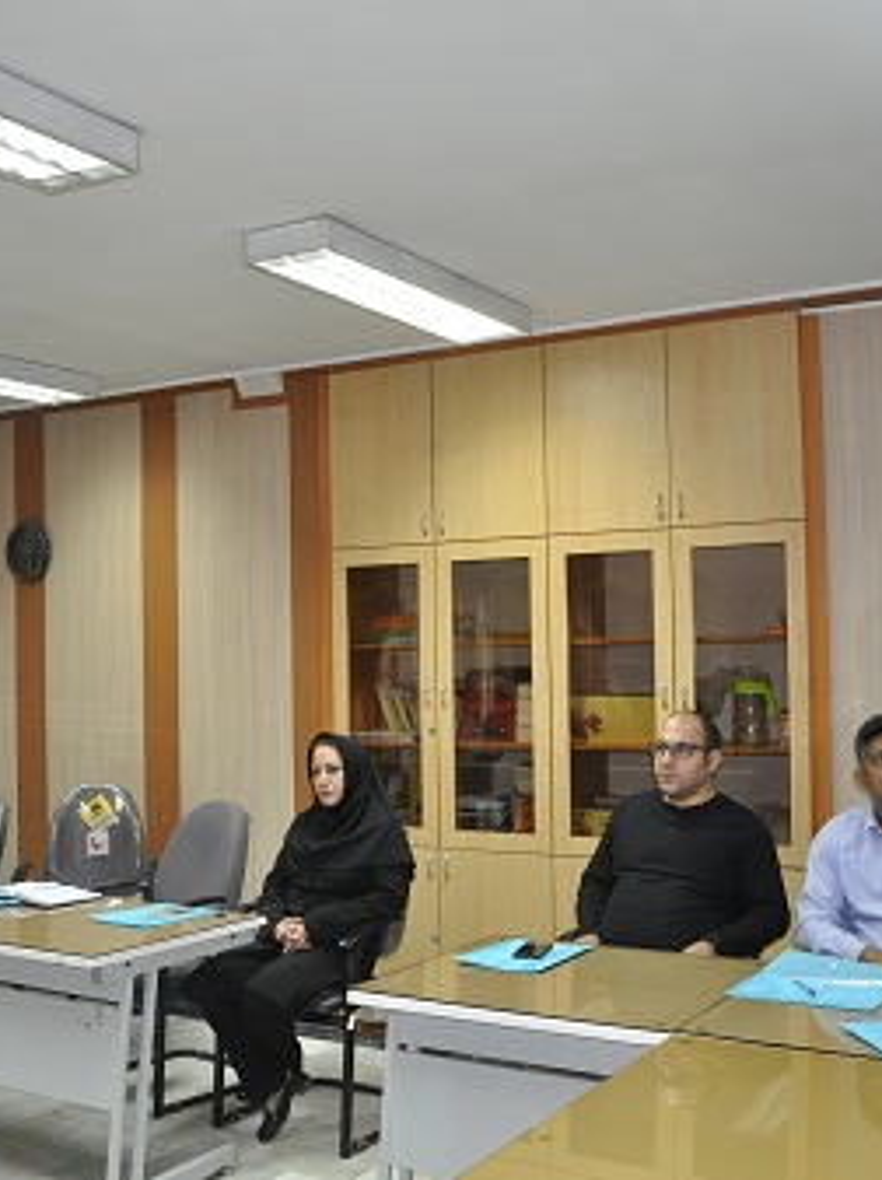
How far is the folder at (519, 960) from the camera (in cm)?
352.1
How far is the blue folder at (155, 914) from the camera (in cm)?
412.2
